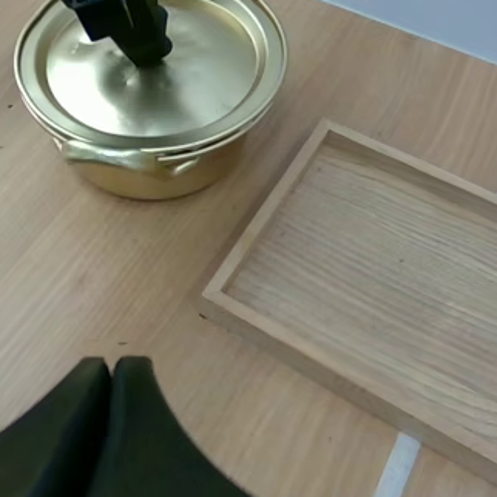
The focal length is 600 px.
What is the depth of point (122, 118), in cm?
34.6
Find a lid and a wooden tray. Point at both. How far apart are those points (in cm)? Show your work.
Lid: at (219, 76), depth ≈ 36.3 cm
Wooden tray: at (429, 298), depth ≈ 35.1 cm
Offset in the image plane ≈ 18.1 cm
Depth offset = 36.3 - 35.1 = 1.2 cm
Straight-line distance = sqrt(offset in the image plane^2 + depth offset^2) = sqrt(18.1^2 + 1.2^2) = 18.1 cm
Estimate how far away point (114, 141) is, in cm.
33.4
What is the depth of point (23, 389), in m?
0.332
